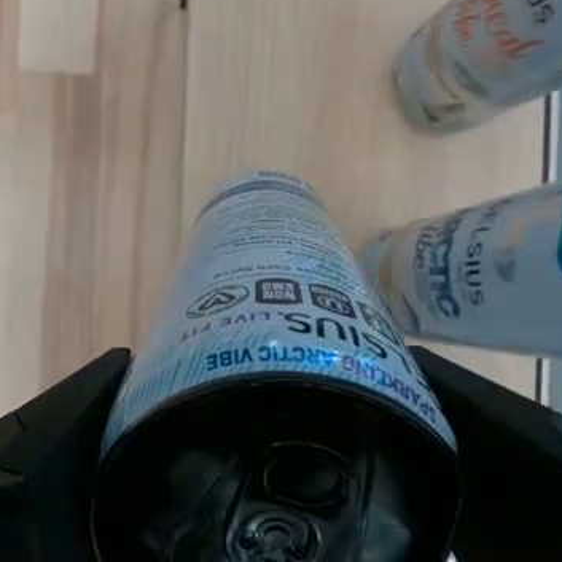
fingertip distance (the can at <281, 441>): 4 centimeters
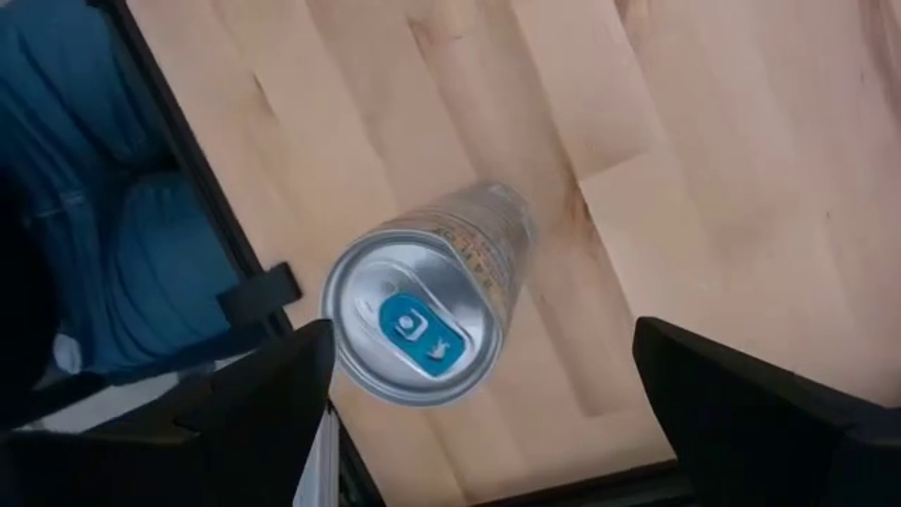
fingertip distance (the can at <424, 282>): 2 centimeters
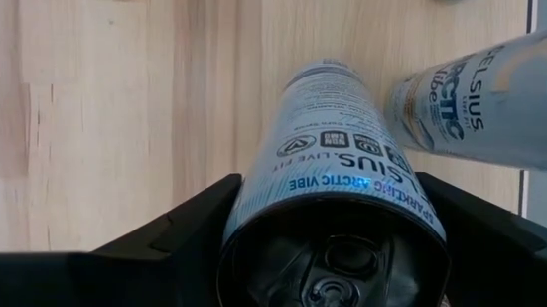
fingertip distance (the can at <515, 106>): 7 centimeters
